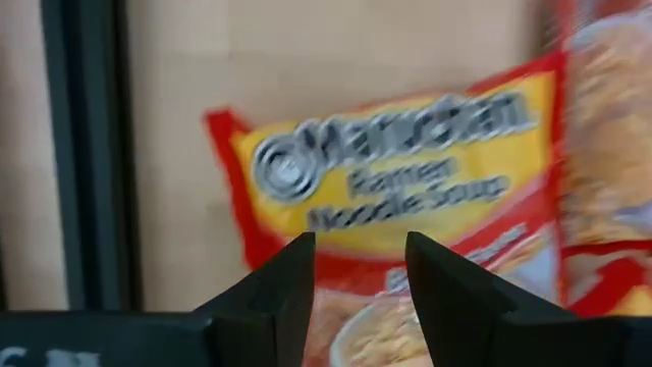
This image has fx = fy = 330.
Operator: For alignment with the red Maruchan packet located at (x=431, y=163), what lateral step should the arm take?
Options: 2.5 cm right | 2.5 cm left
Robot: 2.5 cm right
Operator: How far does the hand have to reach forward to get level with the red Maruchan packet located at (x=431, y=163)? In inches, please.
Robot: 0.5 in.
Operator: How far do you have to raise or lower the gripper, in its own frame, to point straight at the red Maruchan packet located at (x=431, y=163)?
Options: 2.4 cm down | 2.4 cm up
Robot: 2.4 cm up
